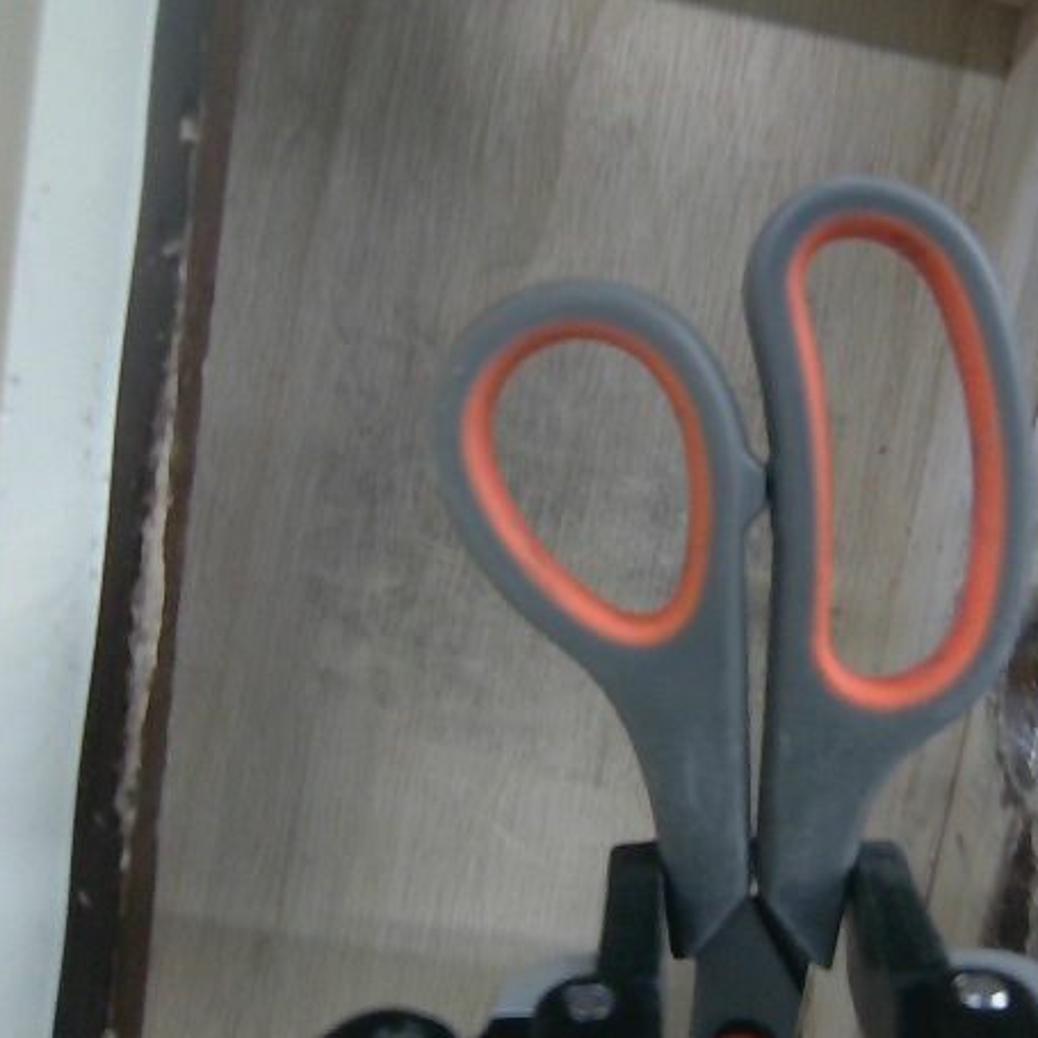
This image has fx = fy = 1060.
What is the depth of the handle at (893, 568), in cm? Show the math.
Physical size ≈ 3.6 cm
Endpoints: (777, 571), (1026, 565)
Size in the image = √((1026 - 777)² + (571 - 565)²) = 249 px
Distance from the camera = focal length × physical size / size in the image = 1060 × 3.6 / 249 = 15.3 cm
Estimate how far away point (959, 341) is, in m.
0.15
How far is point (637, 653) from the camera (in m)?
0.14
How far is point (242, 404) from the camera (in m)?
0.25
